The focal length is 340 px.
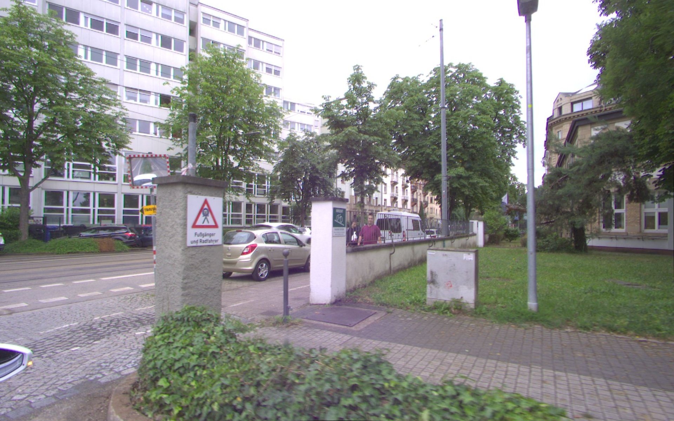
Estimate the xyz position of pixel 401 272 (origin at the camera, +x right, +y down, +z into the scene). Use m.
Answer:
(1.77, 1.47, 9.49)

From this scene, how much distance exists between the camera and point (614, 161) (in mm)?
13896

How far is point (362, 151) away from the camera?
767 inches

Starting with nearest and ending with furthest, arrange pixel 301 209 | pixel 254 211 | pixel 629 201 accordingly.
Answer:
pixel 629 201 < pixel 301 209 < pixel 254 211

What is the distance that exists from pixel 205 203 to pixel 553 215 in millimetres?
16638

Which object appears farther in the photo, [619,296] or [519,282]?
[519,282]

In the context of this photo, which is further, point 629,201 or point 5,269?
point 629,201

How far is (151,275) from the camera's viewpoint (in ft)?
34.6

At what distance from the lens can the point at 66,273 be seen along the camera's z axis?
10758 mm

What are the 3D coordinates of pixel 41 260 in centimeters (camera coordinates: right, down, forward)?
(-1221, 174, 1422)

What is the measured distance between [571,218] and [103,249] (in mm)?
24066

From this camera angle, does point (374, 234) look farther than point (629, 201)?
No

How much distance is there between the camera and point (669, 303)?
5800 mm

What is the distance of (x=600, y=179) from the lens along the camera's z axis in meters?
14.2

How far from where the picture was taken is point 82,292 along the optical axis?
817 cm

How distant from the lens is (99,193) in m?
30.5

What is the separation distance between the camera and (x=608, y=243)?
18.7 m

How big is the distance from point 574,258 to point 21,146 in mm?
29546

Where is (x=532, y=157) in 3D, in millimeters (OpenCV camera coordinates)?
(2952, -869, 5227)

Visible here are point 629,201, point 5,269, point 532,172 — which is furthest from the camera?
point 629,201

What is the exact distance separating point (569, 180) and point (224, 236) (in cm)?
1843

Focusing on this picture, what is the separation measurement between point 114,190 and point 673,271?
36.8 meters

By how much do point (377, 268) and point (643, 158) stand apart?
12.3 m
